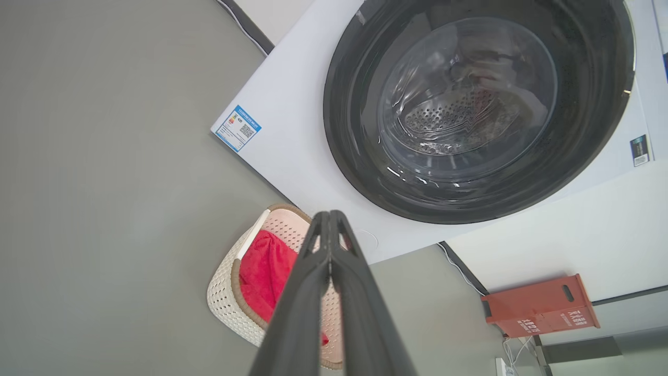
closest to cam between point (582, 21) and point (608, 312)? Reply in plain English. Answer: Point (582, 21).
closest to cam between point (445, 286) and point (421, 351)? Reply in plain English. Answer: Point (421, 351).
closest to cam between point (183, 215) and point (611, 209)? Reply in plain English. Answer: Point (183, 215).
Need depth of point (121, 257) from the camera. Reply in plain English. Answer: Somewhere near 38.1 centimeters.
